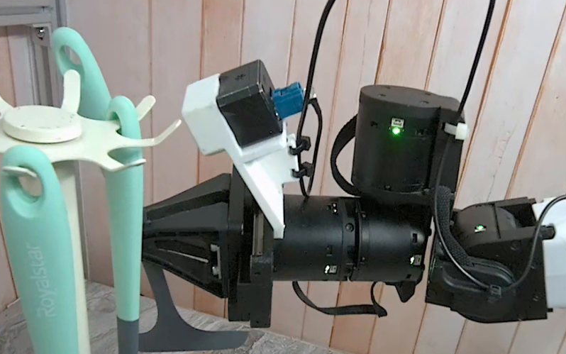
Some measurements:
pixel (x=288, y=35) further from lens than pixel (x=217, y=188) Yes
please estimate depth for the cream utensil rack at (x=40, y=123)
Answer in inches. Approximately 8.3 in
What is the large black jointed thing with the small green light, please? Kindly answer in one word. Robot
Say the depth of pixel (x=491, y=343). Answer in inches. Approximately 26.4 in
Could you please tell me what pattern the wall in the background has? The wall has a pattern of pale, pinkish-tan wood-look planks with darker lines between them.
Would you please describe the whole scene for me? A black robot arm with a camera on a white bracket reaches in from the right towards a cream rack holding mint-green handled utensils. One hanging utensil has a dark grey curved end near the gripper. Behind them is a wall of pale wood-look panels, with a grey marbled surface below.
